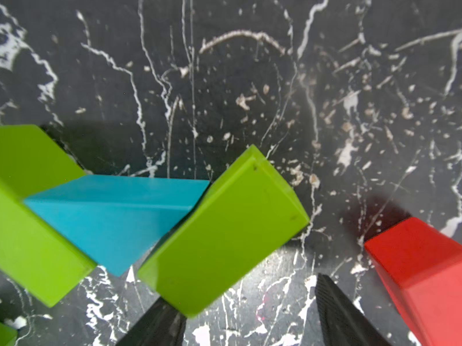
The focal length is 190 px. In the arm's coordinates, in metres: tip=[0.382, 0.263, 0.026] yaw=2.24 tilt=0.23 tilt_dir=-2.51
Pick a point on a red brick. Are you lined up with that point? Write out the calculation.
Red brick: pixel (428, 269)
Where the gripper would land: (256, 267)
Gap right in the image ≈ 0.067 m
Gap up in the image ≈ 0.020 m
Image right, in the arm's axes = (cos(yaw), sin(yaw)) = (cos(2.24), sin(2.24)) = (-0.620, 0.784)
Image up, in the arm's axes = (-sin(yaw), cos(yaw)) = (-0.784, -0.620)
Move = gap right × image right + gap up × image up = 0.067 × (-0.620, 0.784) + 0.020 × (-0.784, -0.620) = (-0.057, 0.040) m
New position = tip + move = (0.382, 0.263) + (-0.057, 0.040) = (0.325, 0.303) m
Distance to move = √((-0.057)² + 0.040²) = 0.070 m
Lined up (within 0.02 m)? 0.070 ≥ 0.02, so no
